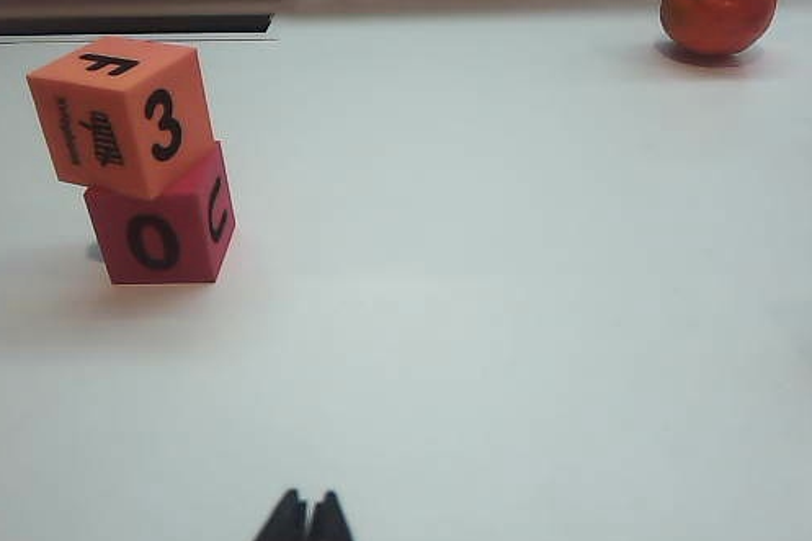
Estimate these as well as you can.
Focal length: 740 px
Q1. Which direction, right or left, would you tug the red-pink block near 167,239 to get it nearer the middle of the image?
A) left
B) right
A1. B) right

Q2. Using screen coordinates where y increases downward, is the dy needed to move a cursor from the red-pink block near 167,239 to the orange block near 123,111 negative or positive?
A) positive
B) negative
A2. B) negative

